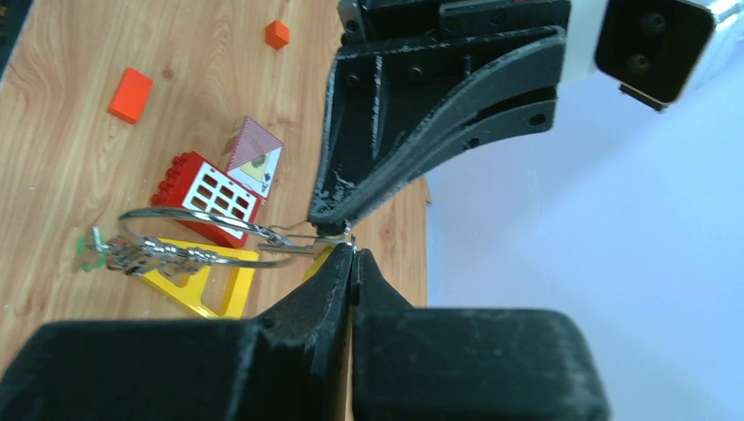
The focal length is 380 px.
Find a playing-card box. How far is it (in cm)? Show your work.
Location: (252, 153)
Edges: (226, 144), (277, 167)
Span in the image = sqrt((277 - 226)**2 + (167 - 144)**2) = 56 px
Real span ~ 6.8 cm
Distance from the camera = focal length * real span / span in the image = 380 * 6.8 / 56 = 46.1 cm
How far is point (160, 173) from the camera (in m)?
0.386
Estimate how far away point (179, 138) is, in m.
0.408
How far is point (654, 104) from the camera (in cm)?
16.2
